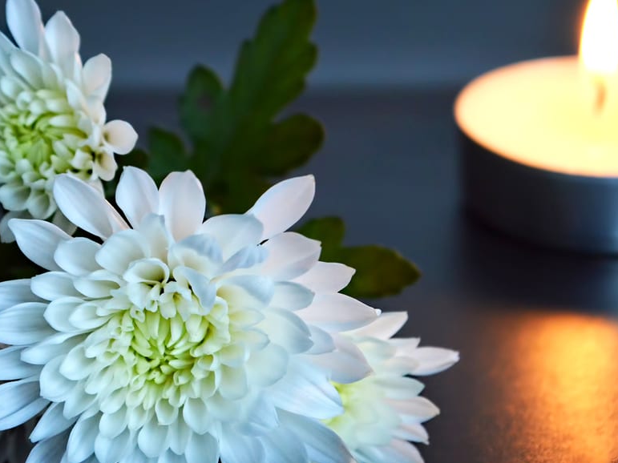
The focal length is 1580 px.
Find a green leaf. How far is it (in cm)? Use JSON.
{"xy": [364, 261], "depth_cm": 21.9}
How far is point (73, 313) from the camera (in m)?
0.184
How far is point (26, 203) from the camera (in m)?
0.200
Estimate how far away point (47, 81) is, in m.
0.200
